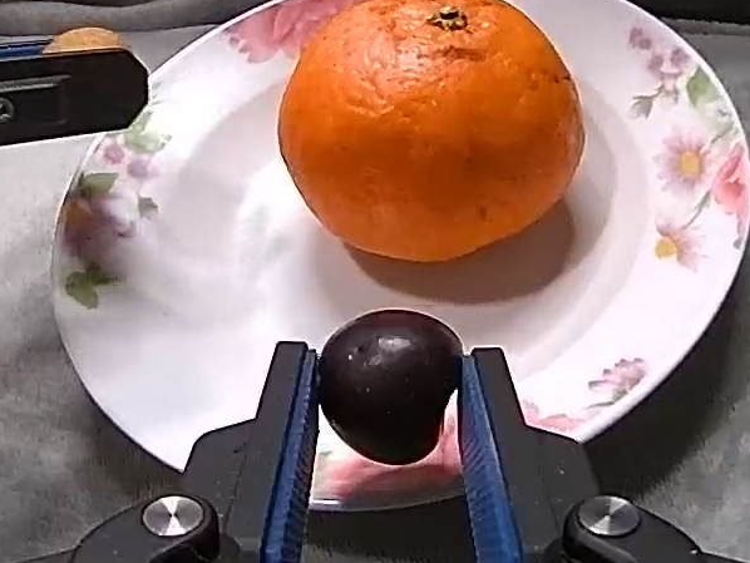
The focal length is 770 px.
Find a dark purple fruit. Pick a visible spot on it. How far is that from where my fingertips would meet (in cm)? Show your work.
Where the fingertips would meet: pixel (385, 386), depth ~ 12.9 cm
Dark purple fruit: pixel (388, 400), depth ~ 11.1 cm
Ahead = object depth - fingertip depth = 11.1 - 12.9 = -1.8 cm
Right of the fingertips ~ 0.0 cm
Down from the fingertips ~ -0.3 cm
Straight-line distance = sqrt(ahead**2 + right**2 + down**2) = sqrt((-1.8)**2 + 0.0**2 + (-0.3)**2) = 1.8 cm
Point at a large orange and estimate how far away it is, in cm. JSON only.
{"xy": [430, 123], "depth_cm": 16.2}
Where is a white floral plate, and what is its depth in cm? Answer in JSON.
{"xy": [196, 286], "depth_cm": 20.0}
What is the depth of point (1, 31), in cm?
35.9
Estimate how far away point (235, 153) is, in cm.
23.2
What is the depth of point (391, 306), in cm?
19.3
